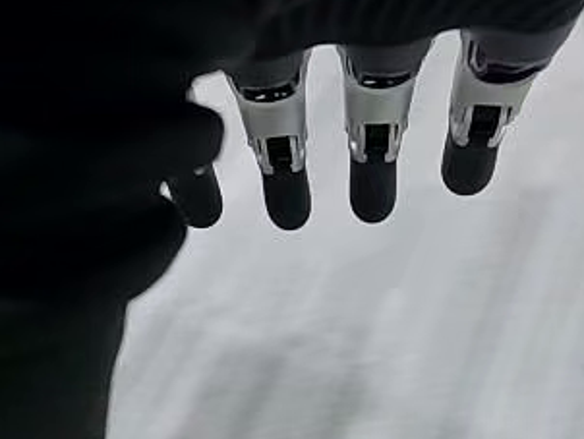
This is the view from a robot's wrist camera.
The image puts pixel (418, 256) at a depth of 67.3 centimeters.
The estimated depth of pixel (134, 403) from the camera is 62.1 centimeters.
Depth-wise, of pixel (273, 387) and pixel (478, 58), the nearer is pixel (478, 58).
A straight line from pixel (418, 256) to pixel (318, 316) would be 13.1 centimeters long.
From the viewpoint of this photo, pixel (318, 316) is 65.1 centimeters away.
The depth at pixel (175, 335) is 65.5 centimeters.
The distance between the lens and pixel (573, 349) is 60.6 centimeters.
